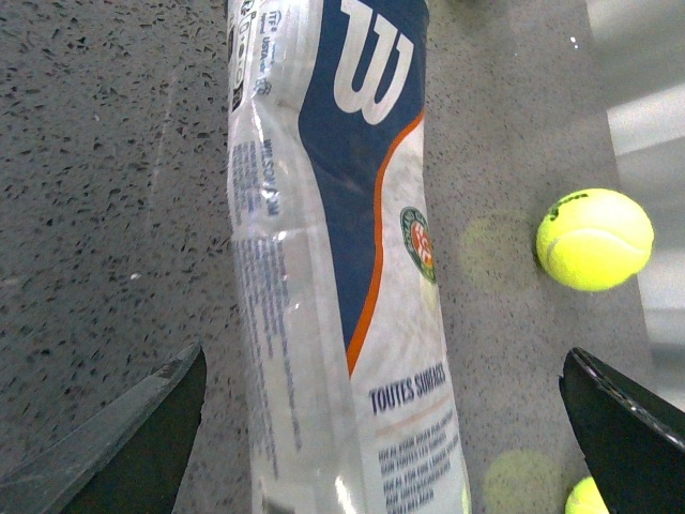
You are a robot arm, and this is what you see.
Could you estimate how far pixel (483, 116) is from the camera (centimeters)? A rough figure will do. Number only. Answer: 28
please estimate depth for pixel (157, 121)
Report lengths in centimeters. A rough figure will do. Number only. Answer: 16
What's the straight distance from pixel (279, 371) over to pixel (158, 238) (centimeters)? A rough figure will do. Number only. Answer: 8
